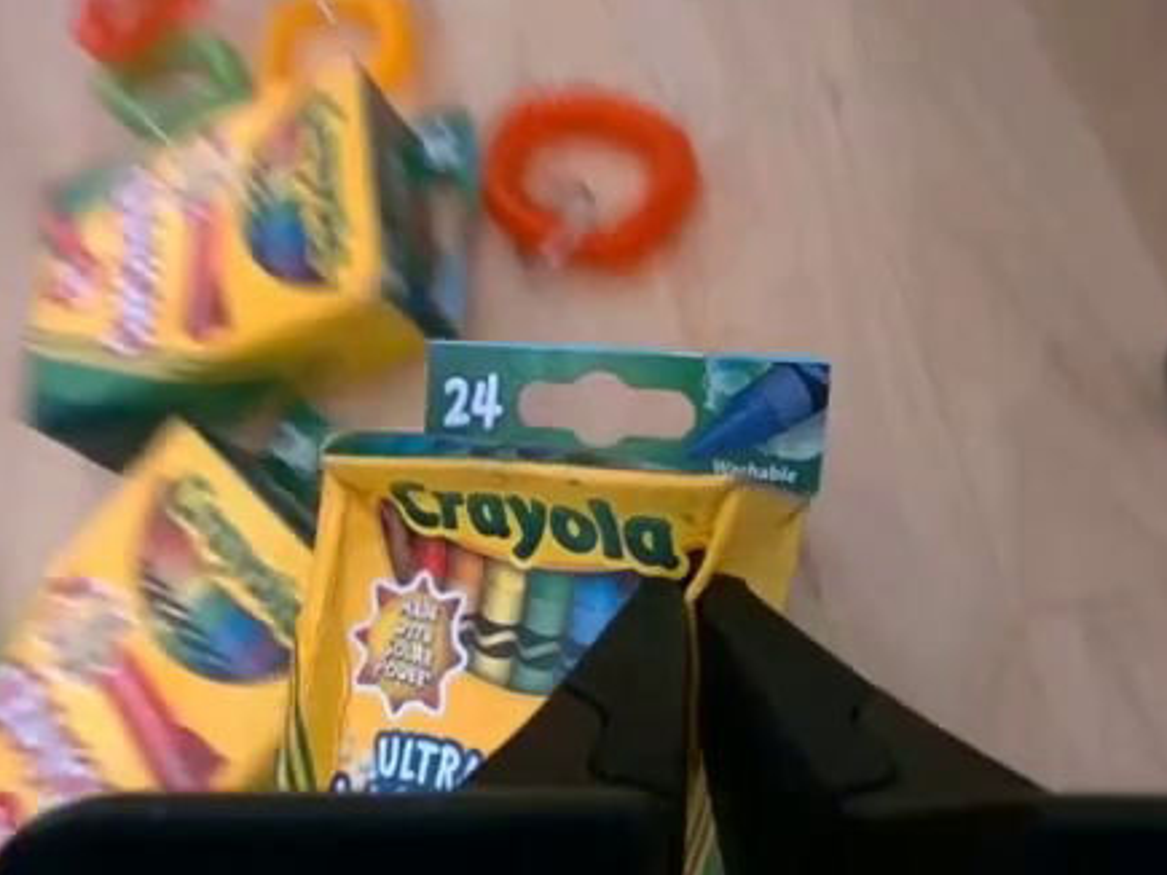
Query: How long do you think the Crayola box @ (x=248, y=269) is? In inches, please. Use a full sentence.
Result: Along its longest axis, the Crayola box @ (x=248, y=269) measures 4.9 inches.
